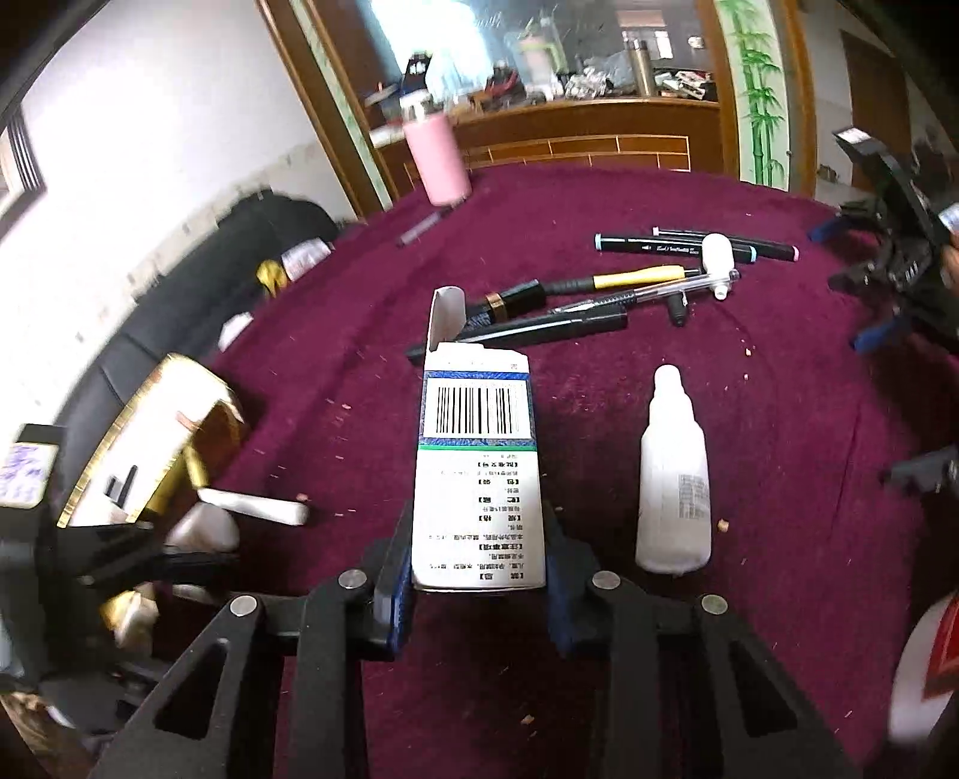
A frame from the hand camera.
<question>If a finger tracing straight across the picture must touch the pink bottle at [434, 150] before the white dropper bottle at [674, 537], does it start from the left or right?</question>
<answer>Left.</answer>
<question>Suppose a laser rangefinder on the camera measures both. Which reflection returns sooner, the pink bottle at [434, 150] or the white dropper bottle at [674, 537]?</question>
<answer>The white dropper bottle.</answer>
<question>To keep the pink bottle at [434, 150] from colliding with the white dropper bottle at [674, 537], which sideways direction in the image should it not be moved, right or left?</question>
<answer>Right.</answer>
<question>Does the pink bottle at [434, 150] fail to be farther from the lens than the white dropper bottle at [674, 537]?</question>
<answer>No.</answer>
